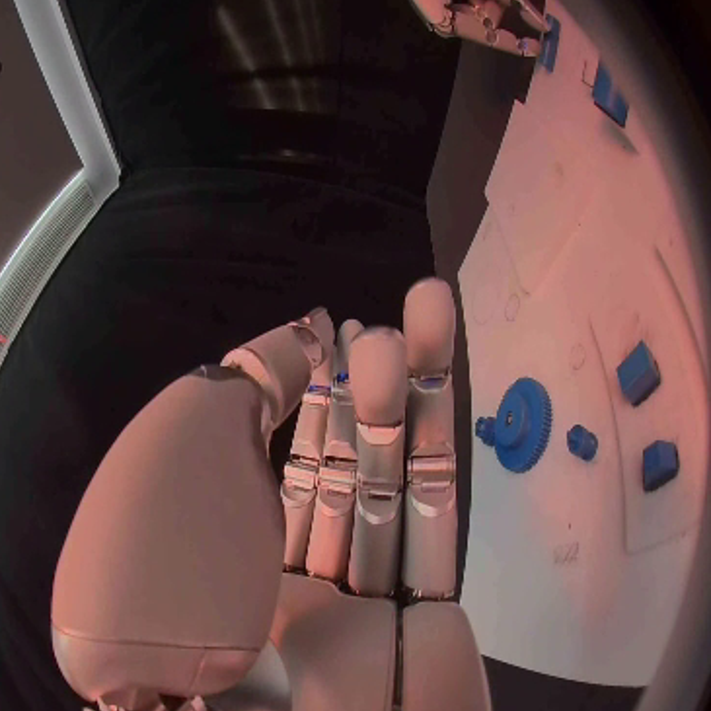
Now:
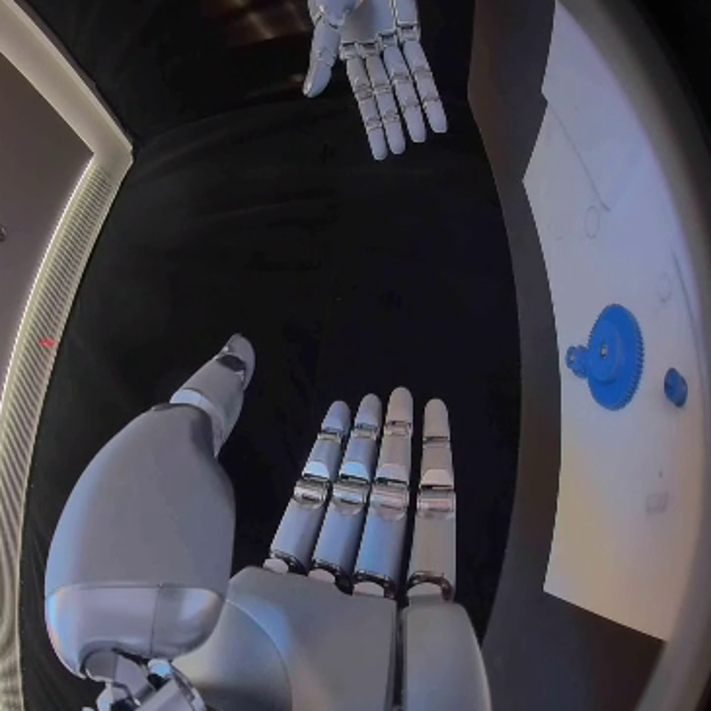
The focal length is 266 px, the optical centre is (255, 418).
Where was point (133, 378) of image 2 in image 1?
[78, 398]
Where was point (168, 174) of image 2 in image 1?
[148, 209]
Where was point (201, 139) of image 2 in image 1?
[185, 185]
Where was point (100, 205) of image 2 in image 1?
[78, 219]
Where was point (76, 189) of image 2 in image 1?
[60, 196]
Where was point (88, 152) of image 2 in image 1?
[79, 164]
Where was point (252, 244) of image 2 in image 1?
[212, 296]
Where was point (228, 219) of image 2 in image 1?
[195, 267]
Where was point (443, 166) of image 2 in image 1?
[399, 257]
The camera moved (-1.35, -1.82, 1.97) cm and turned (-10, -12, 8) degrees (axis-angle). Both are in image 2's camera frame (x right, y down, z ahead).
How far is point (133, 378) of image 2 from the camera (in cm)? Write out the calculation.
Match in image 1: (78, 398)
Lens distortion: too large to triangulate
Estimated depth ≈ 80.7 cm
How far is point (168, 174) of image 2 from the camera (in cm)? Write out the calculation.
Match in image 1: (148, 209)
Lens distortion: too large to triangulate
Estimated depth ≈ 95.8 cm
